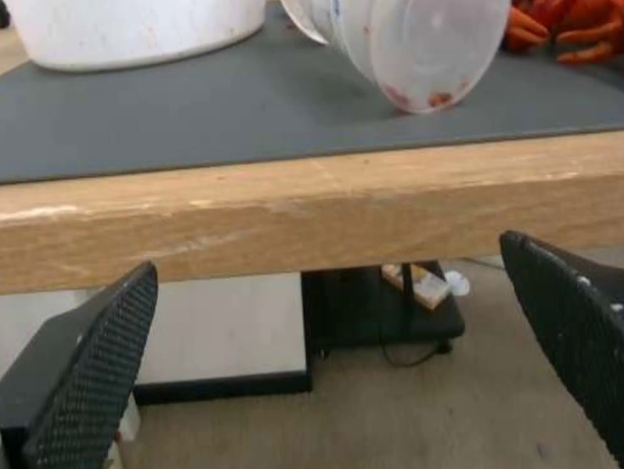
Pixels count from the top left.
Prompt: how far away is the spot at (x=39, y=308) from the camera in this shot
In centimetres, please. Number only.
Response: 92.1

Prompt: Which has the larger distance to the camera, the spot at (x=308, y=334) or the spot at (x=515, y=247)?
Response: spot at (x=308, y=334)

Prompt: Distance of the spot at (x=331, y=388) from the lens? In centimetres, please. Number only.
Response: 107.0

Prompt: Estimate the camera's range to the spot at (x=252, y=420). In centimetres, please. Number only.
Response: 101.2

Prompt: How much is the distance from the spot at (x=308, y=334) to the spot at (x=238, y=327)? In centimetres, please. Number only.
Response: 18.4

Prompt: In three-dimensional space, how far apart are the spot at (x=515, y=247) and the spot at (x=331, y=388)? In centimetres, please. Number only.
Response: 100.4

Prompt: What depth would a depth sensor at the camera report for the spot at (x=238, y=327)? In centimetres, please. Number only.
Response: 100.8

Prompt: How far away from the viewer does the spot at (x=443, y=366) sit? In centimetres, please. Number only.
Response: 111.1

